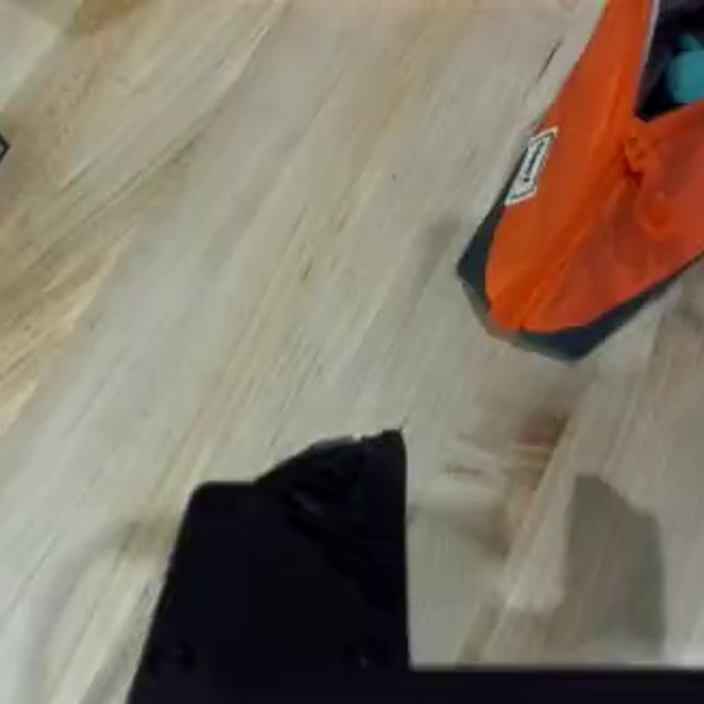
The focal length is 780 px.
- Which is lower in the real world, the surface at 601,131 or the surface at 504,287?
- It's the surface at 504,287.
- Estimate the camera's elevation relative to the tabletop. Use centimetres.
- The camera is at 36.2 cm.
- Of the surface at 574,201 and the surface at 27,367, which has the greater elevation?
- It's the surface at 574,201.
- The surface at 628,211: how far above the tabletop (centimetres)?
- It's 7.8 cm up.
